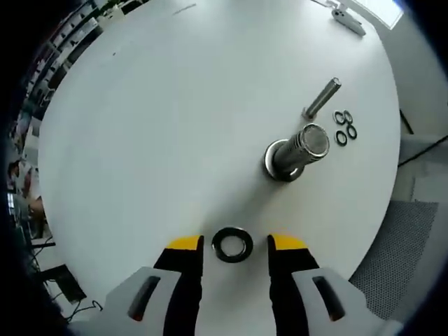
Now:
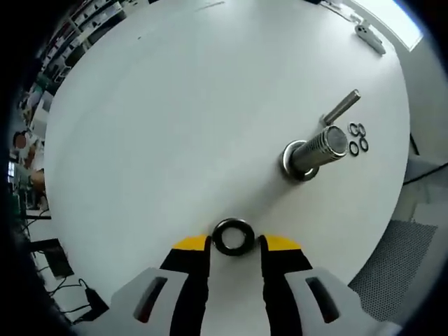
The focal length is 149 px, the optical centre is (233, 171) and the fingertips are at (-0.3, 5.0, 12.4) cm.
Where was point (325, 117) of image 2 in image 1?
[307, 111]
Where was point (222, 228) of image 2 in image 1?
[220, 237]
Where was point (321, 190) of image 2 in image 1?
[312, 185]
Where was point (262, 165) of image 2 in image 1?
[247, 169]
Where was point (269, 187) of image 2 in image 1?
[257, 191]
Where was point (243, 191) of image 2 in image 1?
[233, 198]
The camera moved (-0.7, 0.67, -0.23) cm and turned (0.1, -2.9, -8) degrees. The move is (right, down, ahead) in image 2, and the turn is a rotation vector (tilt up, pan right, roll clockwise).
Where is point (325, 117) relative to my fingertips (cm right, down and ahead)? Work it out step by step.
Same point in image 1: (307, 111)
Lens distortion: too large to triangulate
Depth ≈ 13.1 cm
Right of the camera ≈ 9.9 cm
Down from the camera ≈ -5.7 cm
From the fingertips = (right, down, depth) - fingertips = (9.9, -5.7, 13.1) - (-0.3, 5.0, 12.4) = (10.2, -10.7, 0.7) cm
Between the fingers? no
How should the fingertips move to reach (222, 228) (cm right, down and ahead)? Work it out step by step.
Same point in image 1: (220, 237)
Lens distortion: small
Corrected for the turn = (220, 237) rotated by (-0.1, 2.9, 8) degrees = (219, 235)
Shift in y = 235 - 228 = 7 px, too small to triangulate
Depth ≈ 12.3 cm
Right of the camera ≈ -0.9 cm
Down from the camera ≈ 5.0 cm
From the fingertips = (right, down, depth) - fingertips = (-0.9, 5.0, 12.3) - (-0.3, 5.0, 12.4) = (-0.6, 0.0, -0.1) cm
Between the fingers? yes
